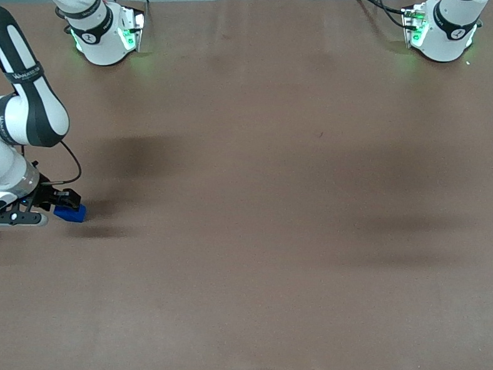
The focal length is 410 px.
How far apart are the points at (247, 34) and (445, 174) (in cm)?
73.9
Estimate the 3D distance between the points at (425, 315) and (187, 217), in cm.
66.0
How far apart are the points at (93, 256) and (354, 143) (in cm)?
77.8
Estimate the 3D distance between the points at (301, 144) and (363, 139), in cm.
17.7
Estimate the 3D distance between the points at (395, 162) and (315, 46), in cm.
44.6
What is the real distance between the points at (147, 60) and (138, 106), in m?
0.17
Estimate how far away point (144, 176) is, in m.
1.16
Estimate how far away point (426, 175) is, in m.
1.14
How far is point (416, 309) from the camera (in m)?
1.02
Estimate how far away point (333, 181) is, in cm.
114.2
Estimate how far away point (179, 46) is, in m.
1.32
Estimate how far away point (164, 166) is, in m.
1.18
